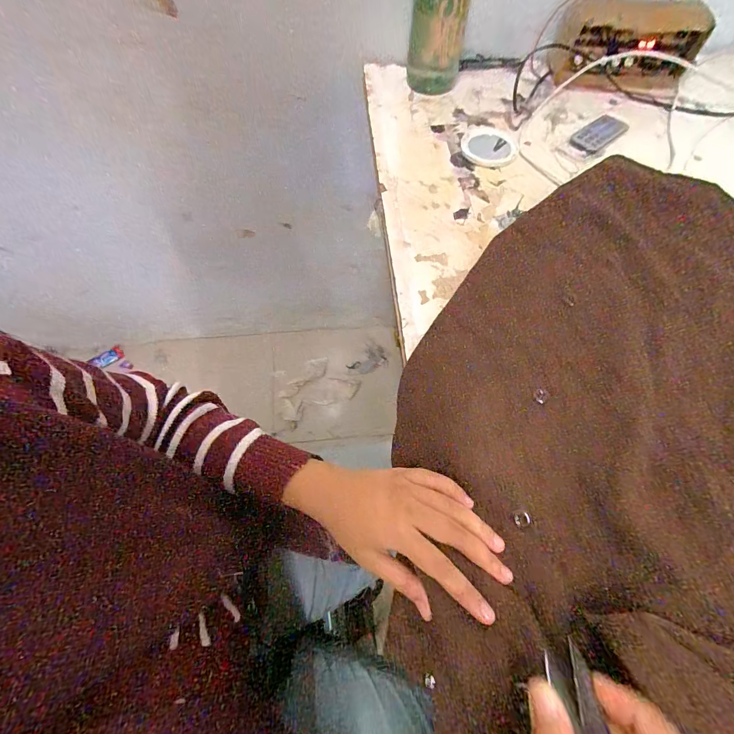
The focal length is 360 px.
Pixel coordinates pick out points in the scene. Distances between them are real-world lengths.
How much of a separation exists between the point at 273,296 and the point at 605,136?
873 millimetres

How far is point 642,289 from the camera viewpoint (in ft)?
1.12

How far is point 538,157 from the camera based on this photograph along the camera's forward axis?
472mm

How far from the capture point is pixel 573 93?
0.53m

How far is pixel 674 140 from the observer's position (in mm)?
481

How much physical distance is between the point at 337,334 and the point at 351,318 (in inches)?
2.79

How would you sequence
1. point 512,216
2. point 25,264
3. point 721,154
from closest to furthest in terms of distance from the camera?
point 512,216 → point 721,154 → point 25,264

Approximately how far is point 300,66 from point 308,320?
836mm

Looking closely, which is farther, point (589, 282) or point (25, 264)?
point (25, 264)

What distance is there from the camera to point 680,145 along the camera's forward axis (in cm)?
47.7

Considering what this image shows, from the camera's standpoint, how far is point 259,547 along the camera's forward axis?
354 mm

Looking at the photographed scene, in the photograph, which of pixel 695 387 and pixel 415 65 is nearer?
pixel 695 387

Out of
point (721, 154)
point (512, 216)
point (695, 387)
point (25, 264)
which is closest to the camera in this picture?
point (695, 387)

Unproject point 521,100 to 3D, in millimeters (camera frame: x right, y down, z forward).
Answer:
(221, -381, 511)

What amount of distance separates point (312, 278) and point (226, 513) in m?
0.81

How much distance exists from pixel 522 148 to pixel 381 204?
21.2cm

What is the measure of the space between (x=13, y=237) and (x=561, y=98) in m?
1.22

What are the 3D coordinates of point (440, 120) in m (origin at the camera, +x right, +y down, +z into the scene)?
(0.106, -0.353, 0.512)

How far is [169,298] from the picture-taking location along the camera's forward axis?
1.07m

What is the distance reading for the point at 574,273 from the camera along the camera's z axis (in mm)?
352

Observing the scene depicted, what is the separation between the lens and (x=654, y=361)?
31.4cm

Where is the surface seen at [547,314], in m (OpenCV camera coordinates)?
(0.171, -0.050, 0.341)

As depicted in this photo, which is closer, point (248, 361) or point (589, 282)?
point (589, 282)
